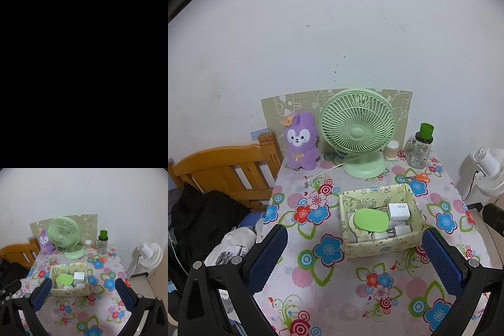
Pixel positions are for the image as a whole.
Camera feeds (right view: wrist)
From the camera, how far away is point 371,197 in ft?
1.418

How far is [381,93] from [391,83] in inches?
2.20

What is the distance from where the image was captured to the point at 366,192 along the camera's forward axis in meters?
0.422

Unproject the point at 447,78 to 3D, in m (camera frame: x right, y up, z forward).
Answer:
(0.445, 0.389, 0.481)

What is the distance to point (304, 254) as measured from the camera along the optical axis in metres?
0.389

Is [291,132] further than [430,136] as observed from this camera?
Yes

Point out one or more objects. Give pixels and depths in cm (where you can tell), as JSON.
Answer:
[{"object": "pale yellow fabric box", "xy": [380, 247], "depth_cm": 32.5}, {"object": "green cap", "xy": [426, 130], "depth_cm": 50.3}, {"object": "green desk fan", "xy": [358, 131], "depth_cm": 42.3}, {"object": "flat green oval case", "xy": [371, 220], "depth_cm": 39.3}, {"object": "cotton-swab jar", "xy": [391, 150], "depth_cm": 63.0}, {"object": "white floor fan", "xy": [493, 170]}]

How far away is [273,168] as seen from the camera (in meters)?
0.717

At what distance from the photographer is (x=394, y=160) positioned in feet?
2.157

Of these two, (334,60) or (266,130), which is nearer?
(334,60)

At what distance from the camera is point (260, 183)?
79.7 centimetres

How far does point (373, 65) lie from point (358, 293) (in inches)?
27.55

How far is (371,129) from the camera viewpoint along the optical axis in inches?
16.33

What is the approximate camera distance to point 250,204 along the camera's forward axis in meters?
0.910

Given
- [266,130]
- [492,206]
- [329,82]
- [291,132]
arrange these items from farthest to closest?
[266,130]
[291,132]
[329,82]
[492,206]

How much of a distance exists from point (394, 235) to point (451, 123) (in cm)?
61.0

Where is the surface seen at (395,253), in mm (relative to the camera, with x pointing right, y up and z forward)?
(154, -227, 364)

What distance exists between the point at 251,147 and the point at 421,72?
765 mm
